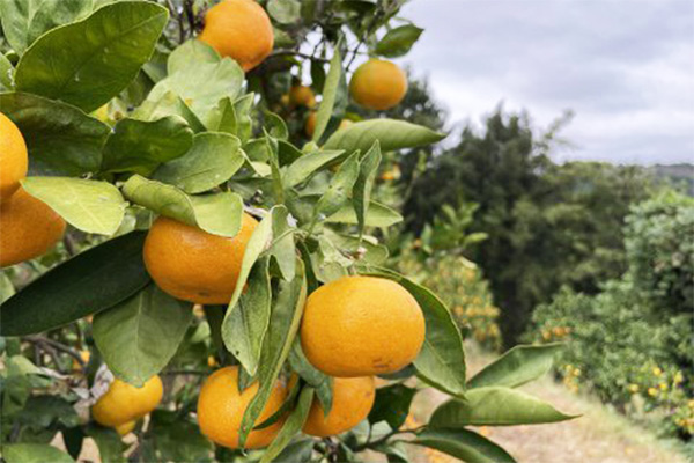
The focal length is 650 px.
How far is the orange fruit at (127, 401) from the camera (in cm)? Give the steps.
Edges: (91, 411), (163, 387)
Real size ≈ 9.2 cm
Apparent size = √((163 − 91)² + (411 − 387)²) = 76 px
Distance from the camera = focal length × real size ÷ apparent size = 650 × 9.2 ÷ 76 = 78.7 cm
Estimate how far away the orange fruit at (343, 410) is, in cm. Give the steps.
Edges: (303, 432), (374, 379)
Real size ≈ 7.7 cm
Apparent size = √((374 − 303)² + (432 − 379)²) = 89 px
Distance from the camera = focal length × real size ÷ apparent size = 650 × 7.7 ÷ 89 = 56.2 cm
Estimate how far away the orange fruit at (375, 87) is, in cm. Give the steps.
Edges: (349, 84), (408, 84)
Real size ≈ 8.3 cm
Apparent size = 408 − 349 = 59 px
Distance from the camera = focal length × real size ÷ apparent size = 650 × 8.3 ÷ 59 = 91.4 cm
